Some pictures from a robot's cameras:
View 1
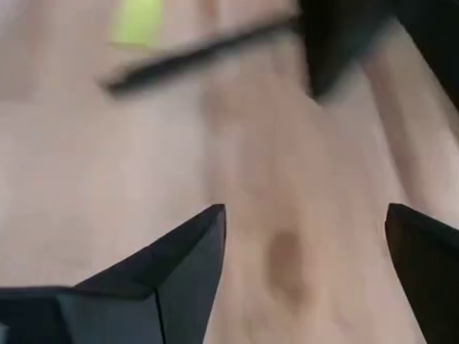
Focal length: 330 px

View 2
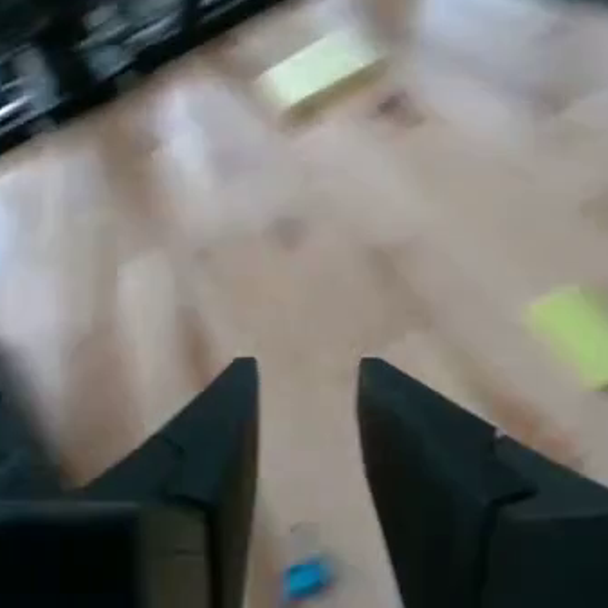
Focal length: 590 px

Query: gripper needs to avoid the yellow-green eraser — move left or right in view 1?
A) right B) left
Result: A
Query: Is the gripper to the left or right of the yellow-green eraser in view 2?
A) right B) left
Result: B
